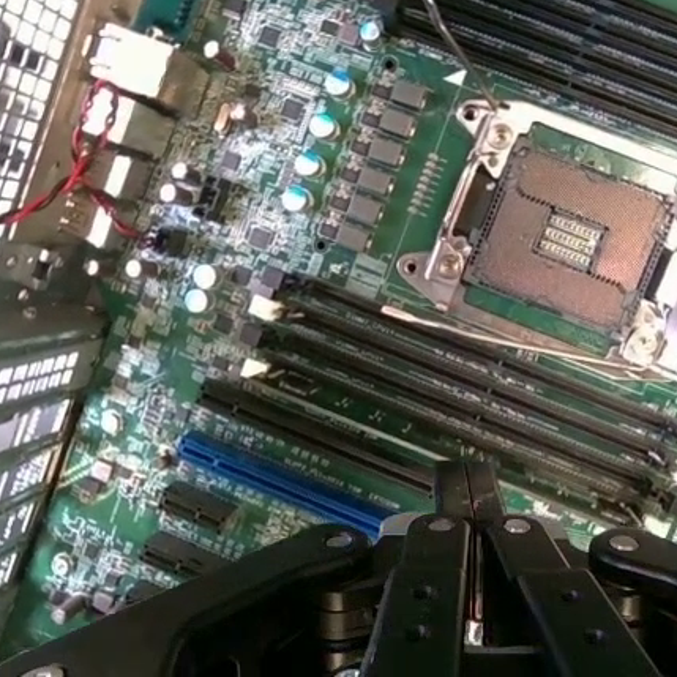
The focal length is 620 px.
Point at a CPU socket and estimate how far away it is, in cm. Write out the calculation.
Position in the image: (561, 228)
Edge pixels: (491, 208), (653, 269)
Apparent size = √((653 - 491)² + (269 - 208)²) = 173 px
True size ≈ 5.8 cm
Depth = focal length · true size / apparent size = 620 · 5.8 / 173 = 20.8 cm
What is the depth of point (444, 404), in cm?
21.4
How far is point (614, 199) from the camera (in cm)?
20.8
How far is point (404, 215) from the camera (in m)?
0.215
